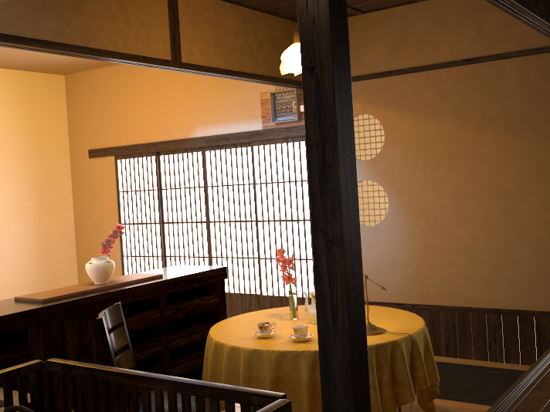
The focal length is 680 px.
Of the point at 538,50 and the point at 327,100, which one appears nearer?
the point at 327,100

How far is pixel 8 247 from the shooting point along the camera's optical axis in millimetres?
7703

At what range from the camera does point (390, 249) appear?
612 cm

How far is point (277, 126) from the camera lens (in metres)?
6.70

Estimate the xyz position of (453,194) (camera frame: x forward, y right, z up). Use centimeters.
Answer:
(577, 149, 9)

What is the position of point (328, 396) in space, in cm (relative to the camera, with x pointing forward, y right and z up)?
(202, 16, -56)

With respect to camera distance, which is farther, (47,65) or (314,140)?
(47,65)

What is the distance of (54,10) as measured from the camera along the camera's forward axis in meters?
4.01

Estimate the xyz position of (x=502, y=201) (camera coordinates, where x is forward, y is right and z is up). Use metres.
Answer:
(5.55, 1.83, 0.04)

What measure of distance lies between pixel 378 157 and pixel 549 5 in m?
1.97

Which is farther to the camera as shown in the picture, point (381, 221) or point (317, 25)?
point (381, 221)

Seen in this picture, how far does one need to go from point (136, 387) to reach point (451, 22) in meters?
4.37

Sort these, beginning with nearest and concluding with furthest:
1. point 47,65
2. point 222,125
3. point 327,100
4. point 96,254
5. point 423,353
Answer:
point 327,100 → point 423,353 → point 222,125 → point 47,65 → point 96,254

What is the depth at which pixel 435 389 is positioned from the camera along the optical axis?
4.20 meters

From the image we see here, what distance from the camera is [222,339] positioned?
13.0 feet

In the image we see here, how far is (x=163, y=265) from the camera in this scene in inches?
303

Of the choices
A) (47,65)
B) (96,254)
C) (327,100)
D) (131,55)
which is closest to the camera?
(327,100)

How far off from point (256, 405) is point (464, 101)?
4179 mm

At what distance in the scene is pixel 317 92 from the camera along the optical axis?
197 centimetres

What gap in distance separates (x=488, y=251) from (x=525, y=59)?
156 cm

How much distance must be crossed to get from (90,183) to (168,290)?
4068mm

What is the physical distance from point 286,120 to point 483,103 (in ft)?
6.24

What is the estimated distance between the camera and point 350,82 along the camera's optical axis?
6.63 ft
